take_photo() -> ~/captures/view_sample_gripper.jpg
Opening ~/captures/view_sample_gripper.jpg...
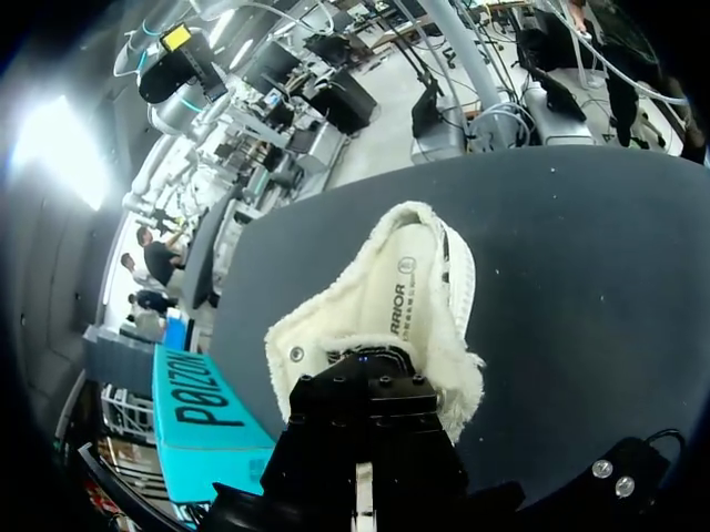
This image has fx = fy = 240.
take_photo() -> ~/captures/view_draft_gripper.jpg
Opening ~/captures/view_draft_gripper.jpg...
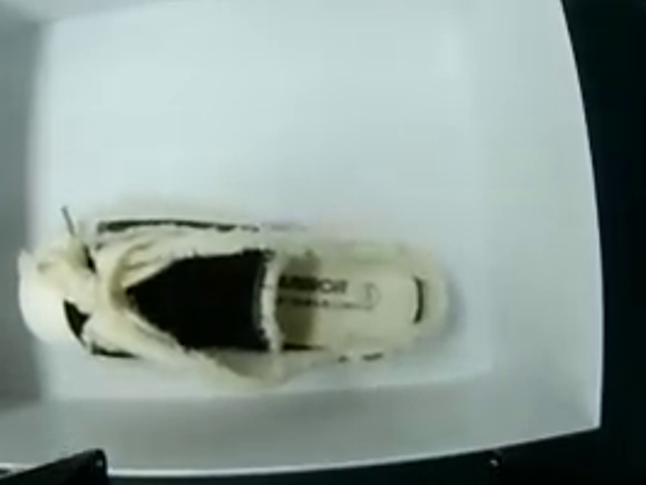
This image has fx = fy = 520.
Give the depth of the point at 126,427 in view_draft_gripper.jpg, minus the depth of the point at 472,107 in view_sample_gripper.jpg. -0.537 m.
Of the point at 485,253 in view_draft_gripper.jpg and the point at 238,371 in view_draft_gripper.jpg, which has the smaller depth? The point at 238,371 in view_draft_gripper.jpg.
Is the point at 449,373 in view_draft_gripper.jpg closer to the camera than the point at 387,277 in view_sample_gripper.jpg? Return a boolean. False
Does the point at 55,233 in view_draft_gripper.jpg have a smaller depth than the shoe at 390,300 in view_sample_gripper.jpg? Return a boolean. False
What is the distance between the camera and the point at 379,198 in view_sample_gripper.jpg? 0.263 m.
